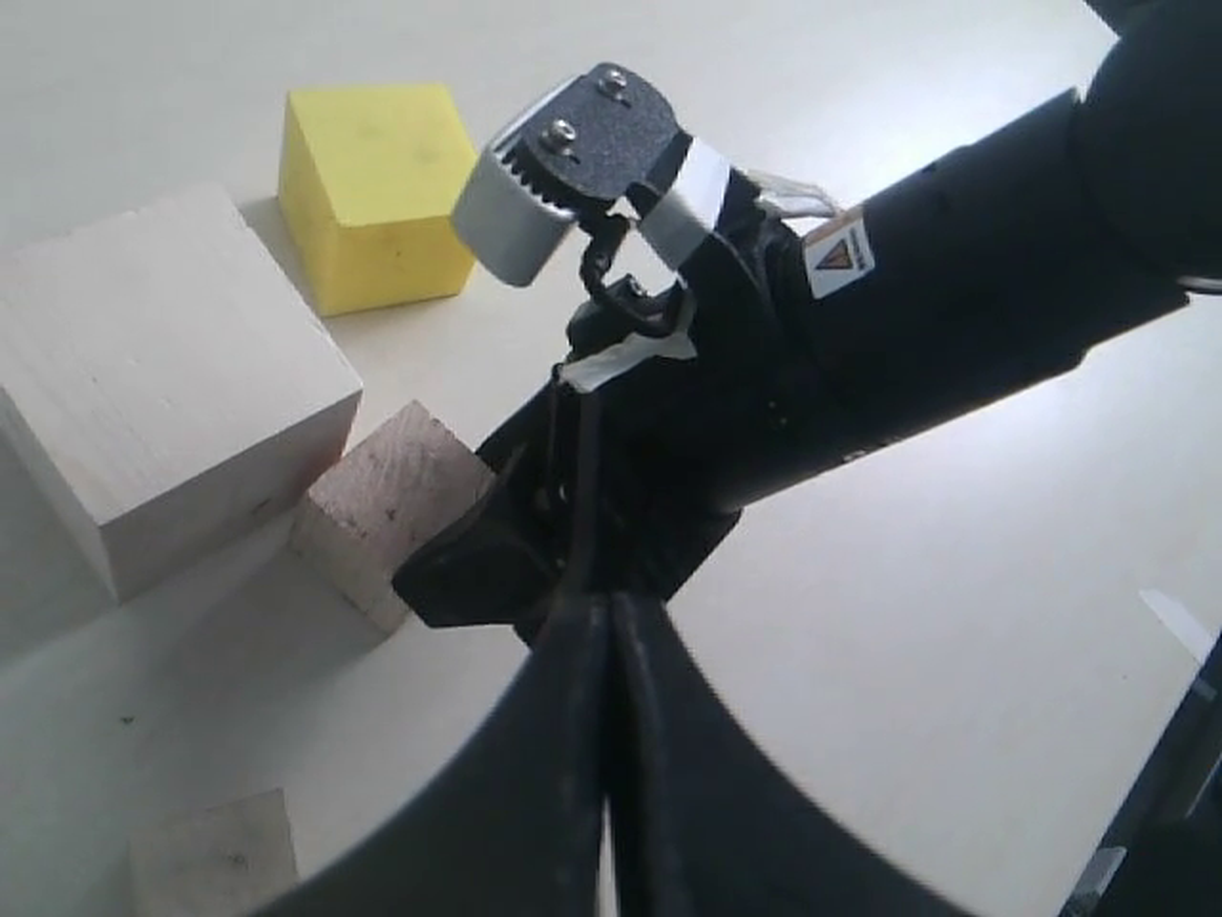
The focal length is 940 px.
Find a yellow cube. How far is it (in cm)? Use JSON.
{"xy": [377, 191], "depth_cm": 33.2}
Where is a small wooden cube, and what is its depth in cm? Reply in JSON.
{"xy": [212, 849], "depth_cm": 24.9}
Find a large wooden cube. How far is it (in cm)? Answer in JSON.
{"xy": [163, 383], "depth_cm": 25.5}
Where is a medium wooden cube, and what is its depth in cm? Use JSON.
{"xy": [384, 505], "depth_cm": 29.3}
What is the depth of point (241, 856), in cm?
25.0
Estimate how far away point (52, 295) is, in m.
0.26
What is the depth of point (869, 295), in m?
0.20
